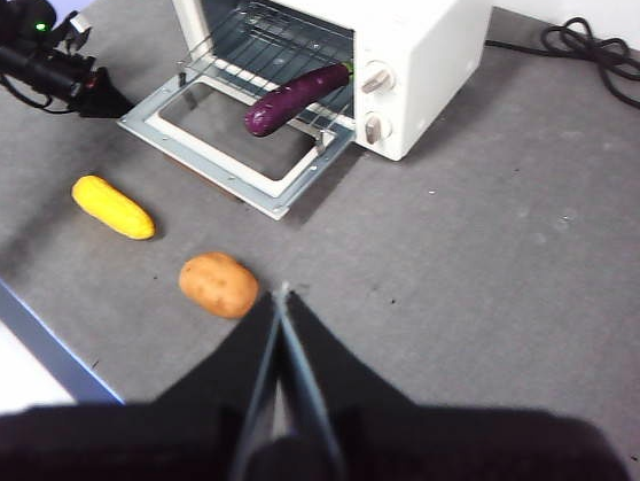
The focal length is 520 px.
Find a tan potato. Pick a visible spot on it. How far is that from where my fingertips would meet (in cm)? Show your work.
Where the fingertips would meet: at (281, 303), depth ≈ 13.4 cm
Tan potato: at (217, 284), depth ≈ 54.3 cm
Ahead = object depth − fingertip depth = 54.3 − 13.4 = 40.9 cm
Right of the fingertips ≈ -6.8 cm
Down from the fingertips ≈ 5.9 cm
Straight-line distance = √(ahead² + right² + down²) = √(40.9² + (-6.8)² + 5.9²) = 41.9 cm
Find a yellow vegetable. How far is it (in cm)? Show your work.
Pixel: (114, 207)
Edge pixels: (104, 224), (124, 195)
Size in pixels = √((124 − 104)² + (224 − 195)²) = 35 px
Physical size ≈ 4.4 cm
Depth = focal length × physical size / size in pixels = 520 × 4.4 / 35 = 65.4 cm
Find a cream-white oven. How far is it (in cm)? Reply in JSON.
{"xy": [365, 12], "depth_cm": 53.4}
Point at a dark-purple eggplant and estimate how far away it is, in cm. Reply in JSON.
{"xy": [296, 99], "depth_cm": 60.2}
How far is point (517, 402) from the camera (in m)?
0.49
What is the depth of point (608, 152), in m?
0.65
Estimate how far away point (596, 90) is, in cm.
70.6
